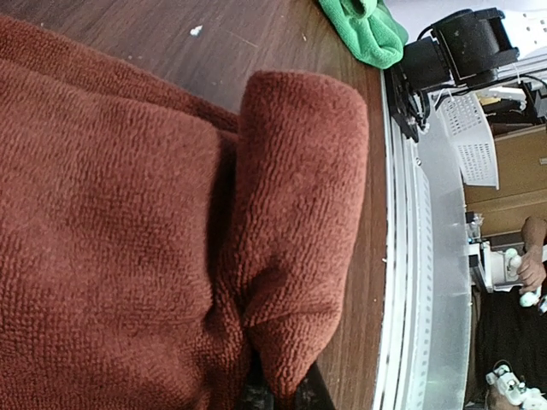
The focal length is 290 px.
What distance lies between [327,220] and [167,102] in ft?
0.208

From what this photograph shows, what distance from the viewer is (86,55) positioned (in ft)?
0.208

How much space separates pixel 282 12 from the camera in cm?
15.7

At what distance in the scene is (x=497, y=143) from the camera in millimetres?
1990

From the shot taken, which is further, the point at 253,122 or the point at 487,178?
the point at 487,178

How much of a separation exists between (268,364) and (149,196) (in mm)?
52

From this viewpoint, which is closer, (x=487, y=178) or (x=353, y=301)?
(x=353, y=301)

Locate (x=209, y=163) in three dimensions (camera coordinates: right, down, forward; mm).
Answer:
(-19, -14, 76)

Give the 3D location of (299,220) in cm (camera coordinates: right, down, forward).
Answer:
(0.5, 0.2, 7.4)

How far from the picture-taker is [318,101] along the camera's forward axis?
74 millimetres

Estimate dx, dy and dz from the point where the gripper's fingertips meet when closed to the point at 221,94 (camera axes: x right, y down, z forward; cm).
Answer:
(-2.5, -10.2, 1.6)

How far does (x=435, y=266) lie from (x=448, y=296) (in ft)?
0.296

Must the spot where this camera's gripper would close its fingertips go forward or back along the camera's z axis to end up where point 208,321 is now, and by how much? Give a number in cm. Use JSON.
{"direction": "back", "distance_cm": 1.9}

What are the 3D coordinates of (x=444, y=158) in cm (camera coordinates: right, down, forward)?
(31.9, -10.7, 49.0)

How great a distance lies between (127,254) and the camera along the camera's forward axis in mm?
60

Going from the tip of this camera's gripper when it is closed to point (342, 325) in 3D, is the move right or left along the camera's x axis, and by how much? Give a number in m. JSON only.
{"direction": "right", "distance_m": 0.032}

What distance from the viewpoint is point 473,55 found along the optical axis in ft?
0.749

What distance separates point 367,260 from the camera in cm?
17.8

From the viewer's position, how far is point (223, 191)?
0.080 m

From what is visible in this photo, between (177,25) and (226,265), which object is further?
(177,25)

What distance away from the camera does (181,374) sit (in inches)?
2.58

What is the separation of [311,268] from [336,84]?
0.170 ft

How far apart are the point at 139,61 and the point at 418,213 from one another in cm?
27.0

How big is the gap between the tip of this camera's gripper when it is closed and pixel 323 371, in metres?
0.047

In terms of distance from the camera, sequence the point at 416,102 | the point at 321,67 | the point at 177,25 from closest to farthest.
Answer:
the point at 177,25
the point at 321,67
the point at 416,102

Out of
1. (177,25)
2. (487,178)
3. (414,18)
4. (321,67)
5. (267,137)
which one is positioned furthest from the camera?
(487,178)

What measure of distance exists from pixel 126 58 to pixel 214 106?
37 mm
